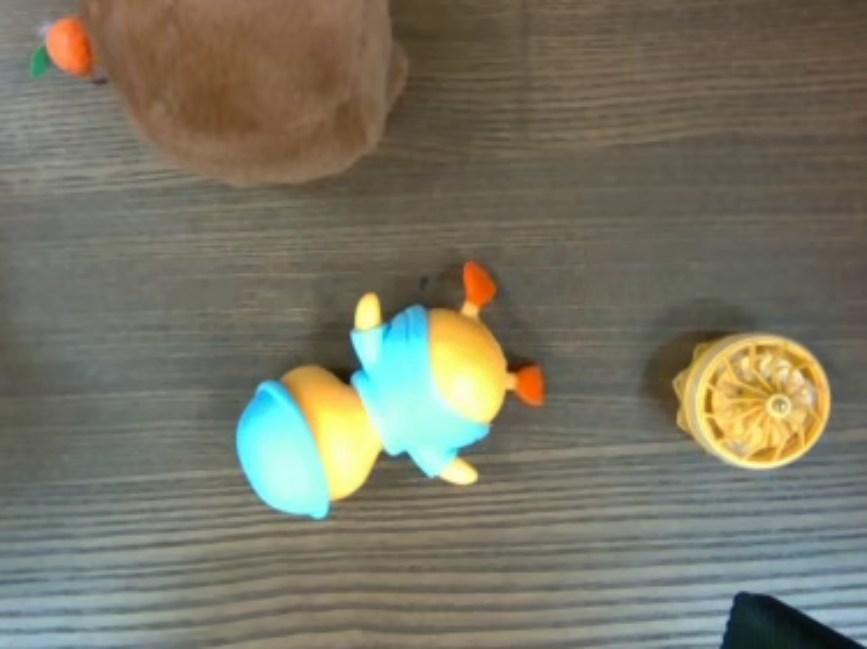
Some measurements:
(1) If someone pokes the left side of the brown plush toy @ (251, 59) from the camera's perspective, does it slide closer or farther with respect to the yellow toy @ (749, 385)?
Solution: closer
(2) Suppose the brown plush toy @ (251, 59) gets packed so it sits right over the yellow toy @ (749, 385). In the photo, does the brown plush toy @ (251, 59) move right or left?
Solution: right
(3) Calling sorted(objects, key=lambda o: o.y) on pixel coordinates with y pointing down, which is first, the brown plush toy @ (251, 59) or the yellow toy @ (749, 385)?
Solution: the brown plush toy
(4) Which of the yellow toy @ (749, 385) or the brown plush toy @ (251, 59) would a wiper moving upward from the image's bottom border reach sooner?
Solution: the yellow toy
